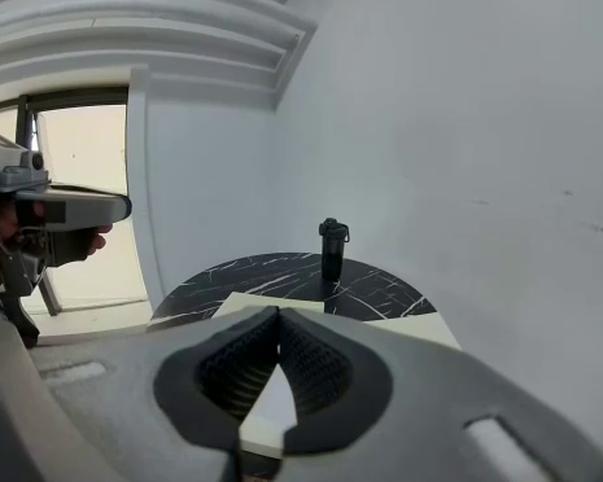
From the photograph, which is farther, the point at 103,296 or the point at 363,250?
the point at 103,296

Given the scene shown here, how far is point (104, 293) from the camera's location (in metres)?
1.202

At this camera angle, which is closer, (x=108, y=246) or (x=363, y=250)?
(x=363, y=250)

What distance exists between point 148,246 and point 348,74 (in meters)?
1.577

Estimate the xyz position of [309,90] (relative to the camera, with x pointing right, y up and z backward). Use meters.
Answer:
(0.073, 0.931, -1.013)

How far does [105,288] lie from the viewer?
1200 millimetres

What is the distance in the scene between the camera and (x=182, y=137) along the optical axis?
1.034 m

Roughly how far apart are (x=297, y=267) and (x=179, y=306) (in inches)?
17.89

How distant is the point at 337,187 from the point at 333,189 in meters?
0.032

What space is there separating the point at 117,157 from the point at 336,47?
5.865 ft

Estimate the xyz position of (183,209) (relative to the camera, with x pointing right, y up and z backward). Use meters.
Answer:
(-0.803, 0.204, -1.177)

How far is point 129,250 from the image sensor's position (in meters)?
1.249

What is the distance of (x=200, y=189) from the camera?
1208 mm

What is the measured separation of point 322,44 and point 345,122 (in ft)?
1.823

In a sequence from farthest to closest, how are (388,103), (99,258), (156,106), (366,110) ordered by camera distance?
1. (99,258)
2. (156,106)
3. (366,110)
4. (388,103)

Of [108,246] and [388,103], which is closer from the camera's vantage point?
[388,103]

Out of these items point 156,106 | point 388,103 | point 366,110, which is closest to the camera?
point 388,103

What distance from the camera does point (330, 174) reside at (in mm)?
1047

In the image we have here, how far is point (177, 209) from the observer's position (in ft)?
3.775

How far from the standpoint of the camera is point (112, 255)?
1176 mm

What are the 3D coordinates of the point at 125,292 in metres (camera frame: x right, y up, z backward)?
(-1.509, -0.502, -1.307)

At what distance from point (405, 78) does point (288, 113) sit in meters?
0.865

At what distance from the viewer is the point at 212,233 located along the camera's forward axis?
1345 mm
